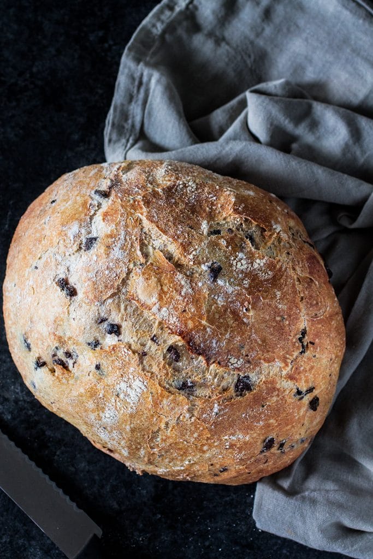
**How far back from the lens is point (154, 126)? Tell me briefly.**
Measured from the camera, point (154, 126) is 64.1 cm away.

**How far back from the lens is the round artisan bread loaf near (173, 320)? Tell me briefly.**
Measured from the camera, the round artisan bread loaf near (173, 320) is 50.7 cm away.

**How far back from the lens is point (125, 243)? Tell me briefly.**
Measured from the camera, point (125, 243) is 51.9 cm away.

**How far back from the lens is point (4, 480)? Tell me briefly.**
Measured from the camera, point (4, 480) is 59.8 cm away.

